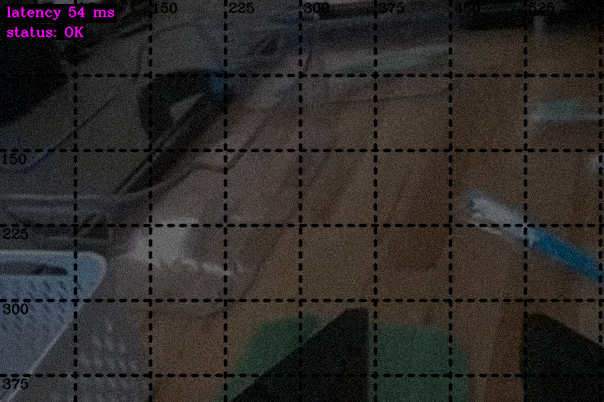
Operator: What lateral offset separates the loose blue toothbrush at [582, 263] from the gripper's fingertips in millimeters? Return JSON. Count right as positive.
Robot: {"right_mm": 117}
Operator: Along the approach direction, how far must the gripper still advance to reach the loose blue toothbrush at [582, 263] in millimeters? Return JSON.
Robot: {"result_mm": 277}
